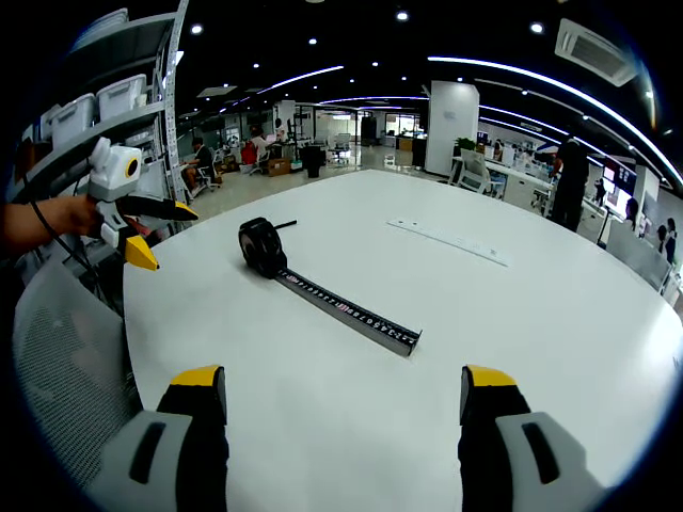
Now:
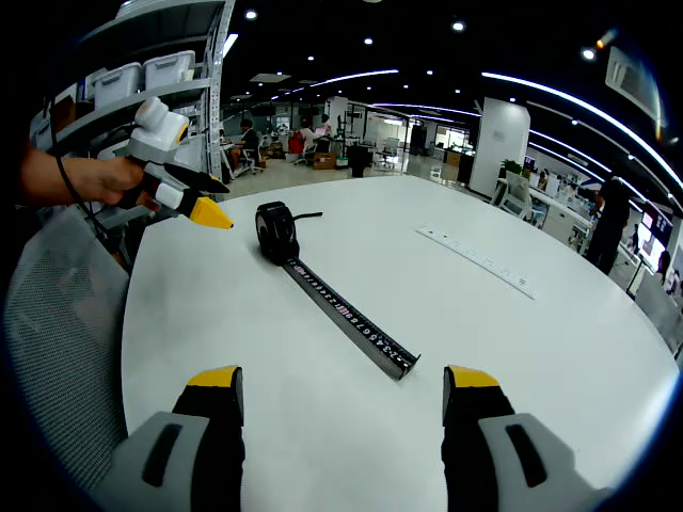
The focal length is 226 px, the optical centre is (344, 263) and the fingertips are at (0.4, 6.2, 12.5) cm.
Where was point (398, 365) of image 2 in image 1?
[405, 343]
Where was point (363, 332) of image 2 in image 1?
[367, 322]
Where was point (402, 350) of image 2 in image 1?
[405, 330]
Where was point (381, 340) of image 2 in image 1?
[384, 326]
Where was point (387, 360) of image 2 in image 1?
[394, 341]
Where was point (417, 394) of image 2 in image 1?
[426, 364]
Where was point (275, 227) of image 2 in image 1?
[262, 243]
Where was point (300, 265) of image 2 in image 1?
[291, 274]
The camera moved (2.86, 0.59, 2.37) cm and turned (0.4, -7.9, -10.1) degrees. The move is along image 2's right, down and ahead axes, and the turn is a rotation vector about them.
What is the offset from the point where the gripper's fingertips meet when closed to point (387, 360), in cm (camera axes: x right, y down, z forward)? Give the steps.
In image 1: (394, 341)
Lens distortion: small
Corrected for the turn = (394, 341) rotated by (-0.4, 7.9, 10.1) degrees = (412, 356)
Shift in x = 412 - 387 = 25 px
Pixels from centre = 412 - 344 = 68 px
Depth = (focal length × move right - pixels from centre × move ahead) / shift = (226 × 2.86 - 68 × 2.37) / 25 = (646.36 - 161.16) / 25 = 485.2 / 25 = 19.4 cm
Right of the camera ≈ 4.0 cm
Down from the camera ≈ 8.9 cm
From the fingertips = (right, down, depth) - fingertips = (4.0, 8.9, 19.4) - (0.4, 6.2, 12.5) = (3.6, 2.7, 6.9) cm
Would the fingertips close on that exact spot? no
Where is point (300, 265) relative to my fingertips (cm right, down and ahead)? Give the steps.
In image 1: (291, 274)
Lens distortion: small
Corrected for the turn = (291, 274) rotated by (-0.4, 7.9, 10.1) degrees = (322, 269)
Shift in x = 322 - 300 = 22 px
Pixels from centre = 322 - 344 = -22 px
Depth = (focal length × move right - pixels from centre × move ahead) / shift = (226 × 2.86 - (-22) × 2.37) / 22 = (646.36 - (-52.14)) / 22 = 698.5 / 22 = 31.8 cm
Right of the camera ≈ -6.3 cm
Down from the camera ≈ 0.2 cm
From the fingertips = (right, down, depth) - fingertips = (-6.3, 0.2, 31.8) - (0.4, 6.2, 12.5) = (-6.7, -6.0, 19.3) cm
Would the fingertips close on that exact spot? no
